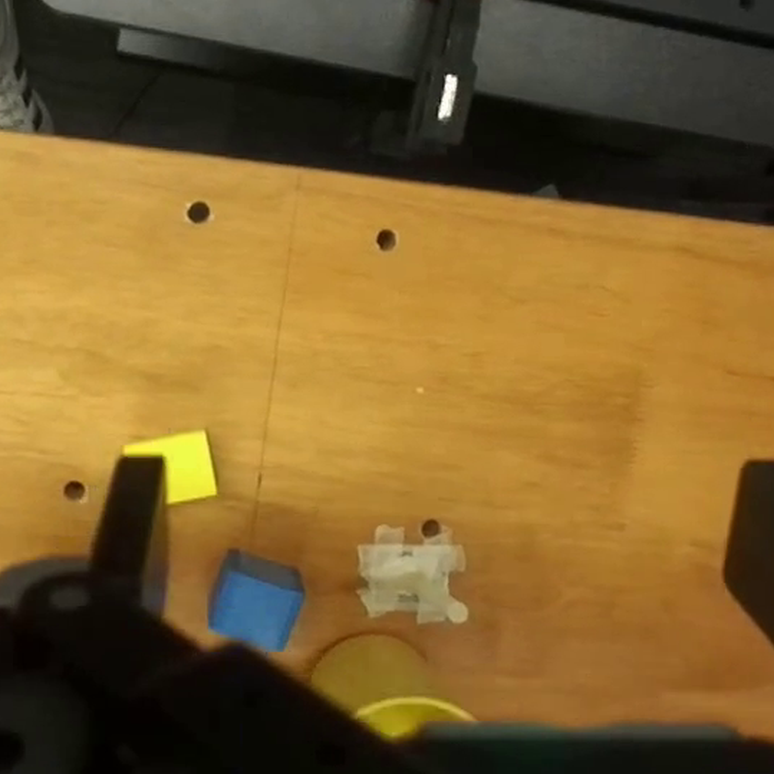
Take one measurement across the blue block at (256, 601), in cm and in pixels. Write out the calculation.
Physical span: about 3.7 cm
Edge pixels: (214, 587), (298, 615)
Apparent span = sqrt((298 - 214)^2 + (615 - 587)^2) = 89 px
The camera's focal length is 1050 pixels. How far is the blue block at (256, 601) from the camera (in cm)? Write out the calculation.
Depth = focal length * physical span / apparent span = 1050 * 3.7 / 89 = 43.7 cm
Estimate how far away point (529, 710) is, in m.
0.49
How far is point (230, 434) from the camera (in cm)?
46.5
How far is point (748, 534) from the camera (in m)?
0.15
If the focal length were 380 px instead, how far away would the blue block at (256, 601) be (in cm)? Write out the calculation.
Depth = focal length * physical span / apparent span = 380 * 3.7 / 89 = 15.8 cm
